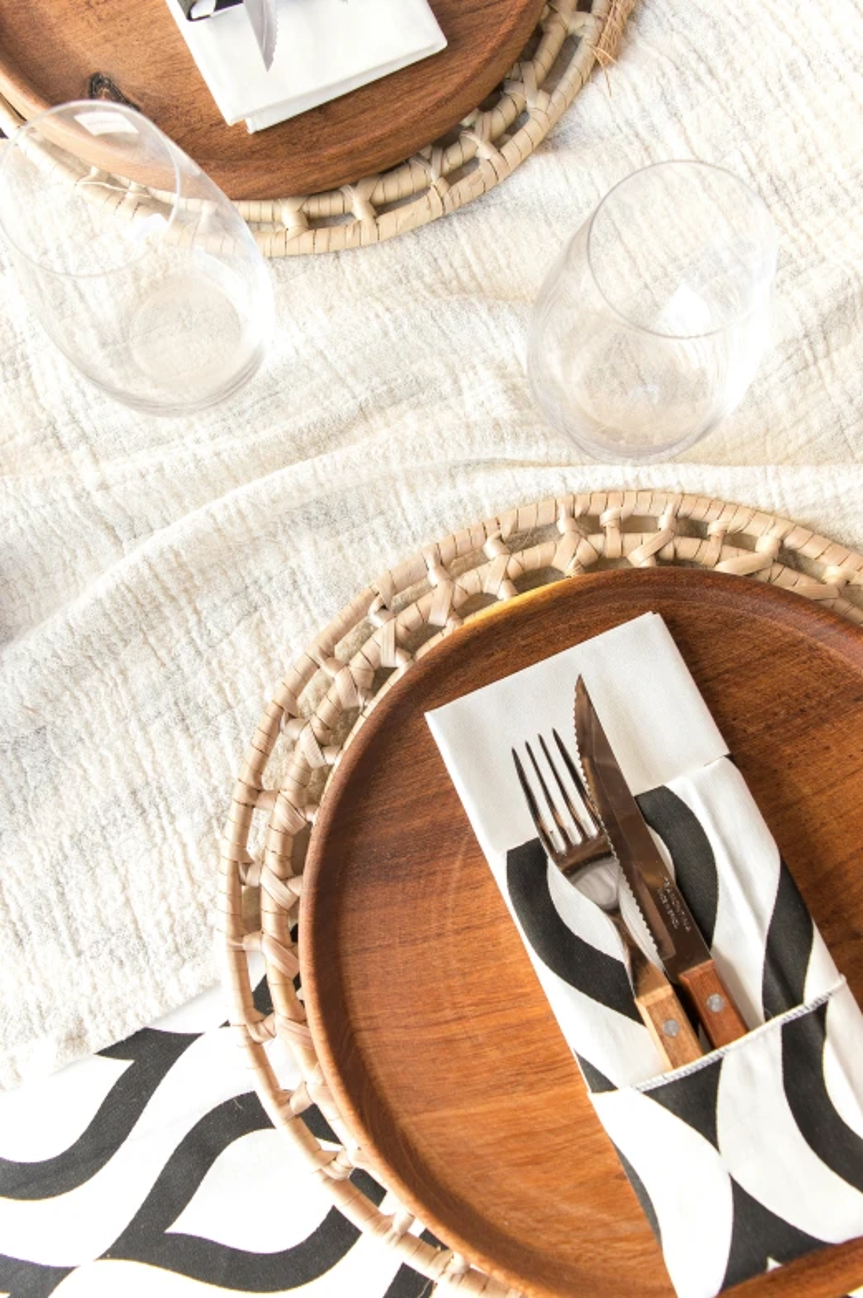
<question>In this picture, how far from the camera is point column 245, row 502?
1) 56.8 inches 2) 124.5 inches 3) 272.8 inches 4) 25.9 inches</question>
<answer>4</answer>
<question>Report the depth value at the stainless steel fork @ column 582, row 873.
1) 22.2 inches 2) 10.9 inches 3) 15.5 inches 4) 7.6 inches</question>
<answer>1</answer>
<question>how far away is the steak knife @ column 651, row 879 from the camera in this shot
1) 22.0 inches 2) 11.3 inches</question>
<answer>1</answer>
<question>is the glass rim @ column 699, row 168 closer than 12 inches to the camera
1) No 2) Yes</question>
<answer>1</answer>
